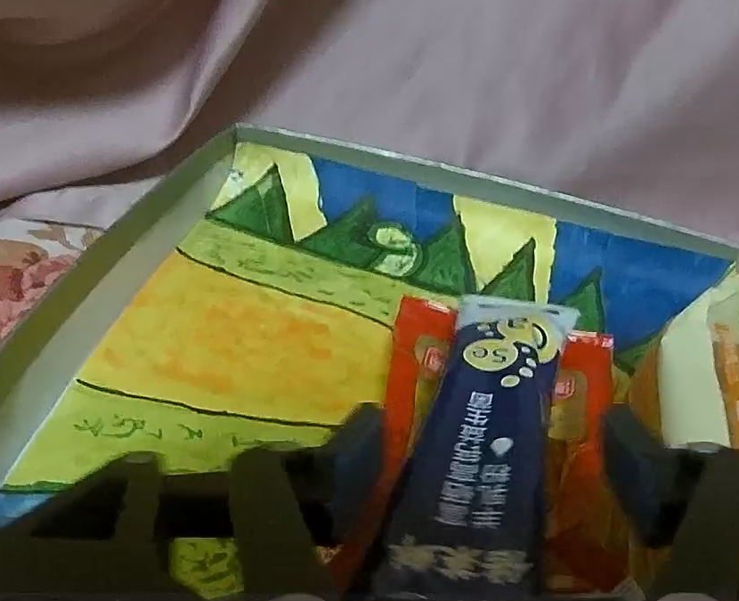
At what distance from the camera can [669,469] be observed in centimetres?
9.5

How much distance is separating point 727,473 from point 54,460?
0.186 m

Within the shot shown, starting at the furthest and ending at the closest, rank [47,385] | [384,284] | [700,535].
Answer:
[384,284], [47,385], [700,535]

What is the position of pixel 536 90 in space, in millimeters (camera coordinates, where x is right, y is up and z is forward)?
(103, 133, 397)

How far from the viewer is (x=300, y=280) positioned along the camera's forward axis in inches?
11.33

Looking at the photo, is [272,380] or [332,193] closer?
[272,380]

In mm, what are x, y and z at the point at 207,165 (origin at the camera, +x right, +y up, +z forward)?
(-80, 64, 311)

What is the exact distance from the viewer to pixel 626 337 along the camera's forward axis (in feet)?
0.992

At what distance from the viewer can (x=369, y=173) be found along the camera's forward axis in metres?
0.332

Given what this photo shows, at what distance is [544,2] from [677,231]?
17.1cm

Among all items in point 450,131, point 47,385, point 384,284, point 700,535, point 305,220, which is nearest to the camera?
point 700,535

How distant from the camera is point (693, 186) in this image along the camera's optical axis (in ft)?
1.347

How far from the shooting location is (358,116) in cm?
42.2

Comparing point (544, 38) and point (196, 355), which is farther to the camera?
point (544, 38)

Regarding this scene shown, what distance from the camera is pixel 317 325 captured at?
10.43 inches

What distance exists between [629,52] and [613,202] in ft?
0.345

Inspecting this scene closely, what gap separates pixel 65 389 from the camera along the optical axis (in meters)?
0.213

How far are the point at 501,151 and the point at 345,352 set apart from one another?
0.222 metres

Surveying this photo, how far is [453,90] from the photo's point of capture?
0.410 metres

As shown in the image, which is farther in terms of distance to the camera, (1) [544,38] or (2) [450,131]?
(2) [450,131]

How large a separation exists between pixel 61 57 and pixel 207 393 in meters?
0.208

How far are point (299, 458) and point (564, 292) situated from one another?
0.786 feet

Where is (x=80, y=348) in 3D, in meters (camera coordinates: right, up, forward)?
(-0.104, -0.018, 0.222)
